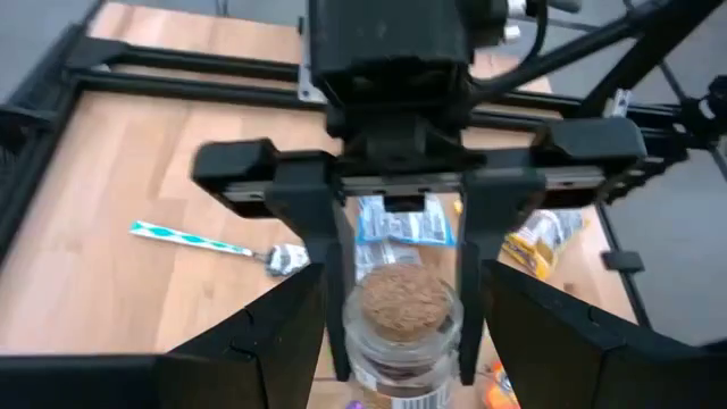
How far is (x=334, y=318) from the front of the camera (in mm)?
148

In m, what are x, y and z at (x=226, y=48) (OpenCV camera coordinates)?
(-0.210, -0.240, 0.548)

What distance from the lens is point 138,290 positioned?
0.375 m

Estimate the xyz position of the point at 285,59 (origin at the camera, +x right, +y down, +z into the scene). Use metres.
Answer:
(-0.122, -0.225, 0.555)

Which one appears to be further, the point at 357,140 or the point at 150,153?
the point at 150,153

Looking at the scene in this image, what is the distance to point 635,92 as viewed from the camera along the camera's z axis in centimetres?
50.7

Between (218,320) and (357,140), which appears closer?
(357,140)

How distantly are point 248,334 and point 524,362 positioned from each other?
5.9 cm

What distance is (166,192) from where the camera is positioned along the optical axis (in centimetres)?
43.0

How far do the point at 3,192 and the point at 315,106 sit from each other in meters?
0.359

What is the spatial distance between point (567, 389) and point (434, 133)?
0.350ft

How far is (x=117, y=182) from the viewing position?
42.5 centimetres

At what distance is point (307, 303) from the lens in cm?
8.3

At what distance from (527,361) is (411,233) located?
0.321m

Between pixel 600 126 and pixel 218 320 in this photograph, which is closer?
pixel 600 126

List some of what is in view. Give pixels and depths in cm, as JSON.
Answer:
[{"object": "jar", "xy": [400, 318], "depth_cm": 10.9}]

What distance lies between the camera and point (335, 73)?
11.2 cm

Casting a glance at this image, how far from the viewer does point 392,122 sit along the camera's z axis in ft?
0.496
